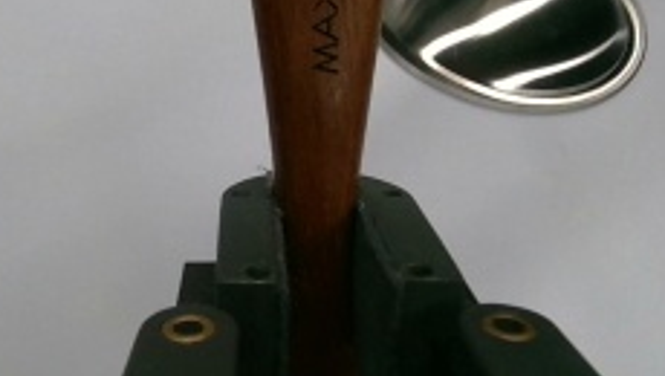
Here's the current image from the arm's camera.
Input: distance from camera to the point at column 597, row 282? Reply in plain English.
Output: The distance between the lens and the point at column 597, row 282 is 0.256 m.
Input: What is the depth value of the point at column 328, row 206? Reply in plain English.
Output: From the lens, the point at column 328, row 206 is about 0.093 m away.
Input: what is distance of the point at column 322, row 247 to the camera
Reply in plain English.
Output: The picture puts the point at column 322, row 247 at a depth of 0.094 m.
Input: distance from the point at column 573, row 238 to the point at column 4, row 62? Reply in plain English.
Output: The point at column 573, row 238 and the point at column 4, row 62 sit about 0.254 m from each other.
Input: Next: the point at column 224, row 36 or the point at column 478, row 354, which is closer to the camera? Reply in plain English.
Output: Of the point at column 224, row 36 and the point at column 478, row 354, the one in front from the camera's view is the point at column 478, row 354.
